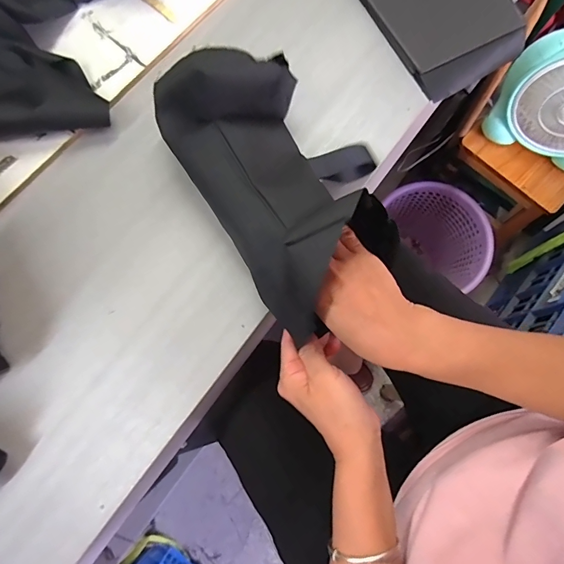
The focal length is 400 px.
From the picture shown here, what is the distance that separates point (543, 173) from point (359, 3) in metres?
0.51

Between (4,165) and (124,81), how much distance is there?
16.3 centimetres

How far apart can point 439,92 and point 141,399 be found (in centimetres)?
47.1

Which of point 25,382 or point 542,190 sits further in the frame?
point 542,190

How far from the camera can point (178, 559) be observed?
0.97 m

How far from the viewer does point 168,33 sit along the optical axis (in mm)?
482

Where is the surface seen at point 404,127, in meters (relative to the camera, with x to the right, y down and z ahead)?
(0.141, -0.177, 0.463)

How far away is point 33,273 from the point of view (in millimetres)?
421

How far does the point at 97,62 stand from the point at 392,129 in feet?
1.15

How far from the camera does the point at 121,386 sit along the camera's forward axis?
0.39 metres

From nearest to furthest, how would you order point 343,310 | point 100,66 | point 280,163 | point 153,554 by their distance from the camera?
point 343,310, point 280,163, point 100,66, point 153,554

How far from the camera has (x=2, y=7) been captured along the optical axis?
41.7cm

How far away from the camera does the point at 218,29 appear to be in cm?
48.4

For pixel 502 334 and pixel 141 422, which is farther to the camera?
pixel 141 422

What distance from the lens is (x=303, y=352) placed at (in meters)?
0.38

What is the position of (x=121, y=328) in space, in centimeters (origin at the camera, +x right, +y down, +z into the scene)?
(-16.2, 4.7, 40.6)

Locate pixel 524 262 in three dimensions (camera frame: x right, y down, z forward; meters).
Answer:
(0.599, -0.049, 0.995)

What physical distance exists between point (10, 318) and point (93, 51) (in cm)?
31.8

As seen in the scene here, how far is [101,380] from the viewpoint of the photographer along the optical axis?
39.2 cm

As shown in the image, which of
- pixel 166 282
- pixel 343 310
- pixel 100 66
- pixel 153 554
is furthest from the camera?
pixel 153 554

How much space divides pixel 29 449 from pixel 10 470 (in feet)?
0.08

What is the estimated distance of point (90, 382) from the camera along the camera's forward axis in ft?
1.28

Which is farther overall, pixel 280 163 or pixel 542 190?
pixel 542 190
